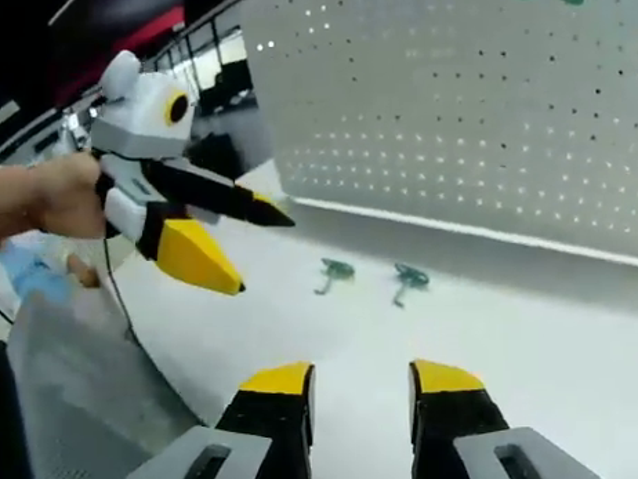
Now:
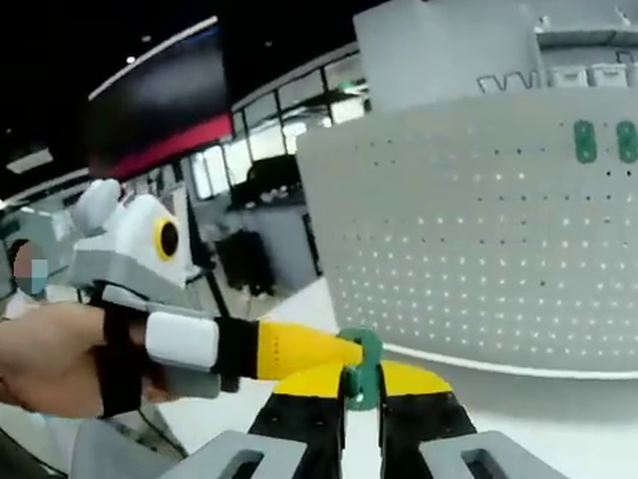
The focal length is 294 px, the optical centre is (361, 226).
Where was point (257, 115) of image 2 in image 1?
[227, 24]
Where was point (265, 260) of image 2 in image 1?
[235, 162]
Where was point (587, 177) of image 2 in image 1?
[526, 11]
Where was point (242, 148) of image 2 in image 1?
[212, 56]
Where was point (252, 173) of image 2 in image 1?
[219, 77]
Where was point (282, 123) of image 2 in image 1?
hidden
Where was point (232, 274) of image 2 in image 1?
hidden
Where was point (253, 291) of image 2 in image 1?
hidden
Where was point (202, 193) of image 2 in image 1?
hidden
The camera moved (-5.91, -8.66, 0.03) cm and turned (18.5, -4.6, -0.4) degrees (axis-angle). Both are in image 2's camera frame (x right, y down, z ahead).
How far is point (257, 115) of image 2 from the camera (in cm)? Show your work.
Match in image 1: (227, 24)
Lens distortion: too large to triangulate
Depth ≈ 476.2 cm
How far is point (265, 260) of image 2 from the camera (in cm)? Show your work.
Match in image 1: (235, 162)
Lens distortion: too large to triangulate
Depth ≈ 271.5 cm
